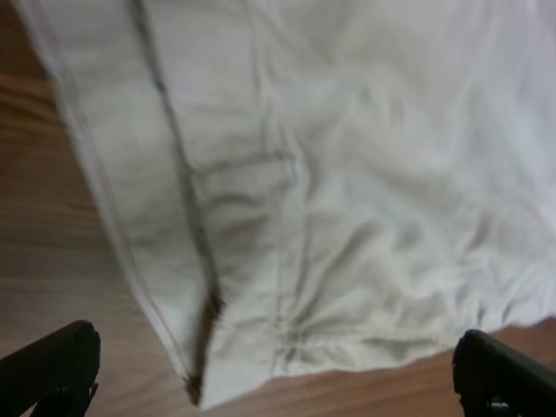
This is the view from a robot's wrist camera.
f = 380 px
**Question:** Find the distance between the surface at (359, 39) and the camera.
[A] 300 millimetres
[B] 464 millimetres
[C] 719 millimetres
[D] 194 millimetres
**Answer:** [D]

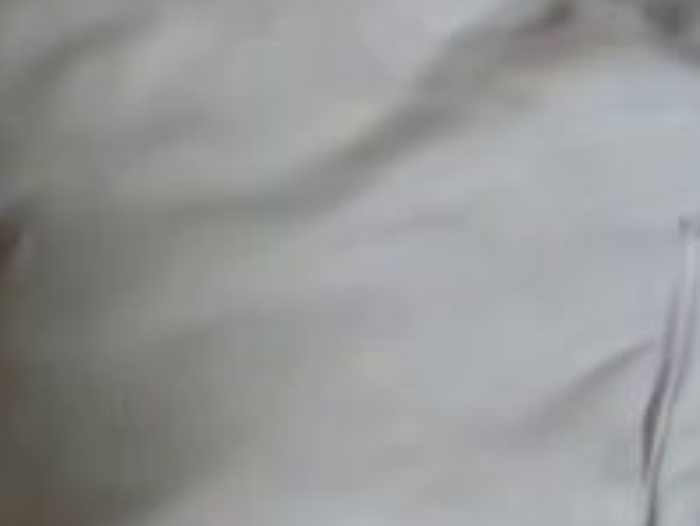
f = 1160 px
**Question:** Find the distance between the surface at (147, 350) and the camera.
[A] 425 millimetres
[B] 220 millimetres
**Answer:** [B]

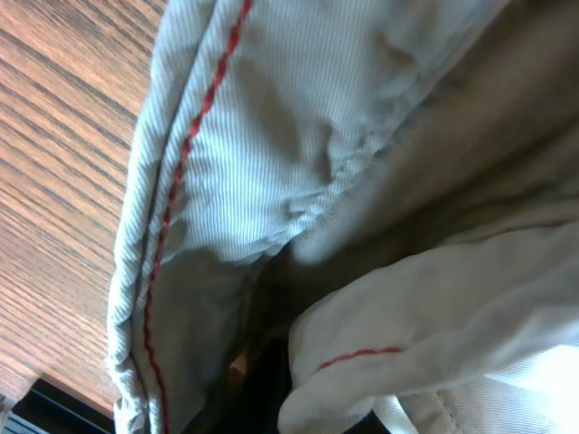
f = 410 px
**Question:** Find the distance between the surface at (173, 307) and the camera.
[A] 99 millimetres
[B] 164 millimetres
**Answer:** [A]

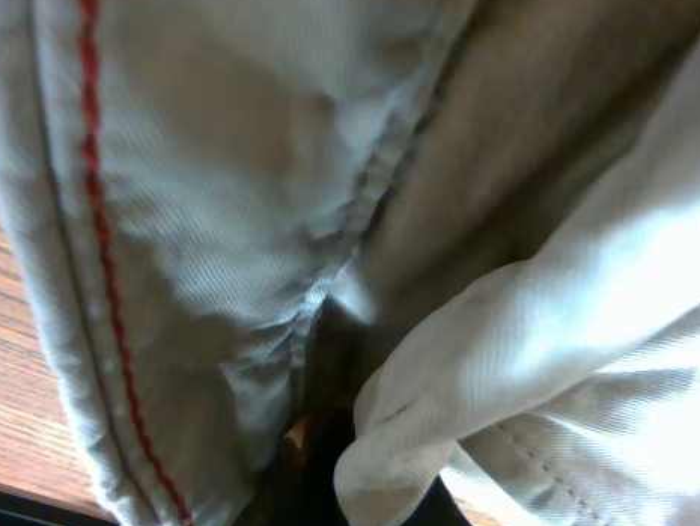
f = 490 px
**Question:** Find the distance between the surface at (161, 67) and the camera.
[A] 117 millimetres
[B] 64 millimetres
[C] 35 millimetres
**Answer:** [B]

